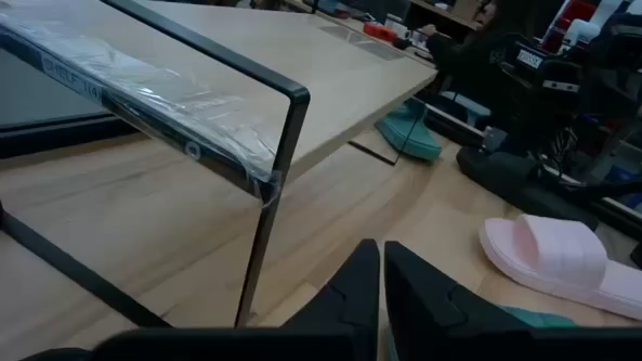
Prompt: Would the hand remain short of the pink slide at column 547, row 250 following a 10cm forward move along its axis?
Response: Yes.

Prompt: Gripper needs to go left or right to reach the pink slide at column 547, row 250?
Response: right

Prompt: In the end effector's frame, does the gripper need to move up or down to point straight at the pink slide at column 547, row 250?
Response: Down.

